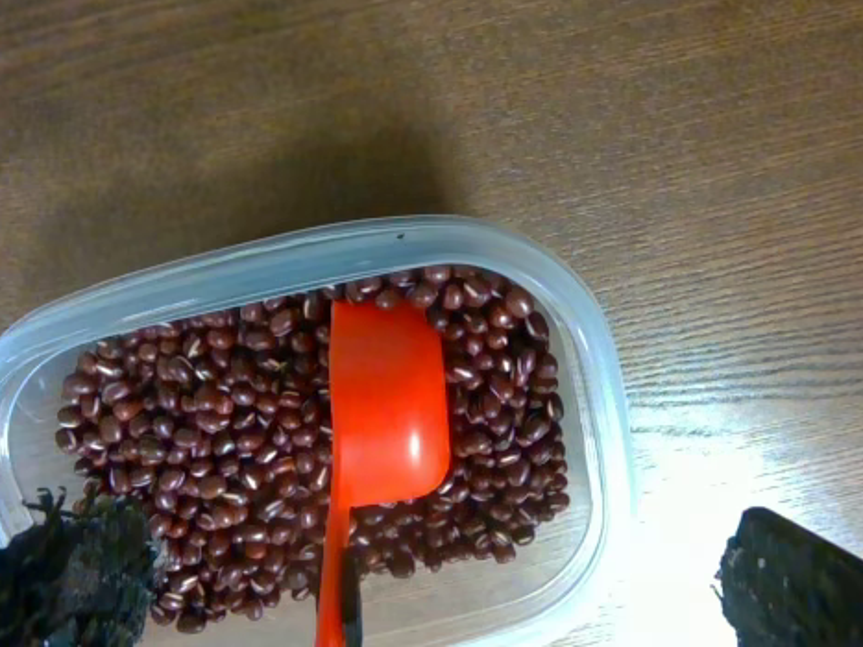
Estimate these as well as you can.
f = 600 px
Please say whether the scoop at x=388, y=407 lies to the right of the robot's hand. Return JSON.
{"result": false}

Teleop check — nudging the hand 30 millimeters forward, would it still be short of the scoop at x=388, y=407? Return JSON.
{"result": true}

